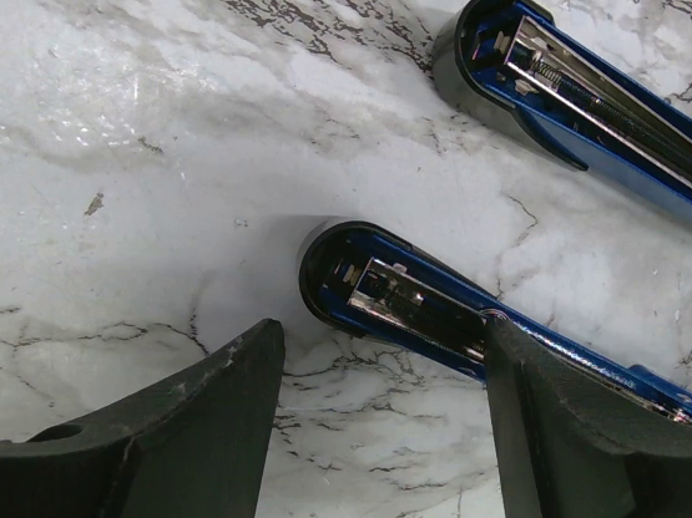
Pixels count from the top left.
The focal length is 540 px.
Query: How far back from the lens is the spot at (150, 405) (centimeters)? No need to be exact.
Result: Around 9 cm
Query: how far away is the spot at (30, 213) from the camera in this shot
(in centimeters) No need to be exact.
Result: Around 14 cm
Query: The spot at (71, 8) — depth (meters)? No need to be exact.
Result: Around 0.13 m
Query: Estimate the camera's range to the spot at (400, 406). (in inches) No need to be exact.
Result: Around 7 in
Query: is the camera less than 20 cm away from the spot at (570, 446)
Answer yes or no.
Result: Yes
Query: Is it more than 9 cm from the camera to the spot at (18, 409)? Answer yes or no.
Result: Yes
